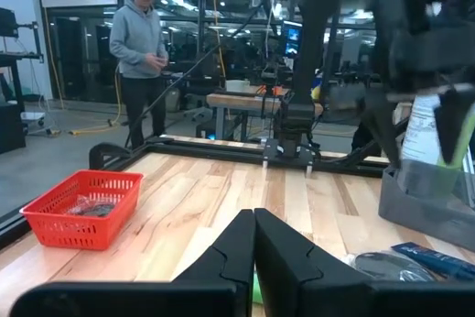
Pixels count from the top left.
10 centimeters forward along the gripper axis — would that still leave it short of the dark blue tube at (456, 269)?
yes

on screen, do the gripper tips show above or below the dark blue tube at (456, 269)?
above

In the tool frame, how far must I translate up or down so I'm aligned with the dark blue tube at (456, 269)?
down by 18.9 centimeters

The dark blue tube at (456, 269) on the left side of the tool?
no

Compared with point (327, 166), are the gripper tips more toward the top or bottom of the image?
bottom

